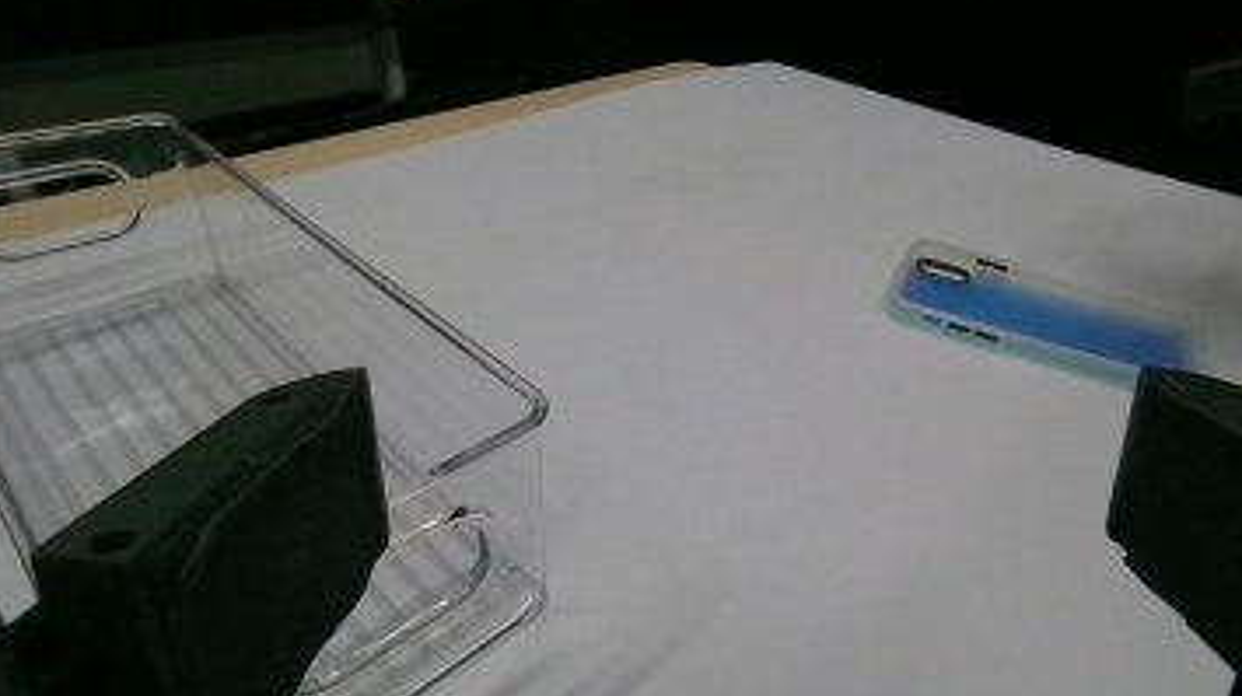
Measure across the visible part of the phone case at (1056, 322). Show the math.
Real size: about 15.1 cm
Edges: (898, 275), (1206, 367)
Size in pixels = sqrt((1206 - 898)^2 + (367 - 275)^2) = 321 px
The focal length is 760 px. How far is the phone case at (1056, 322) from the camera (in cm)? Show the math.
Distance from the camera = focal length * real size / size in pixels = 760 * 15.1 / 321 = 35.8 cm
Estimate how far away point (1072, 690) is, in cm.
21.5
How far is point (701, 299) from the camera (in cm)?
36.9
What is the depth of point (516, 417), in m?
0.195
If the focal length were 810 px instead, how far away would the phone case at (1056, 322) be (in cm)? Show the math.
Distance from the camera = focal length * real size / size in pixels = 810 * 15.1 / 321 = 38.1 cm
